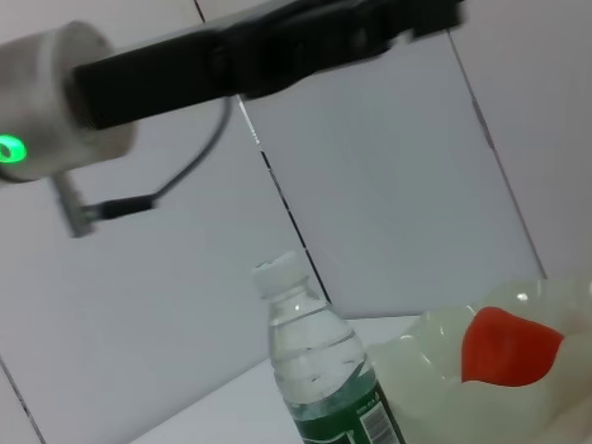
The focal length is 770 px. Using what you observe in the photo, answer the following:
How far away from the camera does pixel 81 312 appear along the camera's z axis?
905mm

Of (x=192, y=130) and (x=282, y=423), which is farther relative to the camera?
(x=192, y=130)

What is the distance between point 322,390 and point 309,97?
50.2 centimetres

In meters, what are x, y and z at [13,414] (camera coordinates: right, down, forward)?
(-0.312, 0.213, 0.862)

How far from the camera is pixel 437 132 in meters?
0.74

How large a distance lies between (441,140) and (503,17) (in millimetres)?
147

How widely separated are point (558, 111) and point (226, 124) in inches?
19.45

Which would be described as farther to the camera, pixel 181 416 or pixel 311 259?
pixel 311 259

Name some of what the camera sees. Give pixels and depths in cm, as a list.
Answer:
- fruit plate (483, 419): 47.8 cm
- bottle (337, 421): 44.7 cm
- orange (507, 343): 51.9 cm

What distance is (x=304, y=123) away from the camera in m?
0.92

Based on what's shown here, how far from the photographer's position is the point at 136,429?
91.9 cm

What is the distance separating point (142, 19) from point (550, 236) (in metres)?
0.57

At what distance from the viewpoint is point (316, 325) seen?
0.45 metres

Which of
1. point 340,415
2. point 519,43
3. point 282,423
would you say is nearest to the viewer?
point 340,415

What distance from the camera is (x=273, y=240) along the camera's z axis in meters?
1.02

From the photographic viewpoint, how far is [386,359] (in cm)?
62.5

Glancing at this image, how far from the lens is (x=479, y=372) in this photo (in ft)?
1.74

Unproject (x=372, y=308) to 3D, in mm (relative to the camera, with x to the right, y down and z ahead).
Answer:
(97, 111, 972)
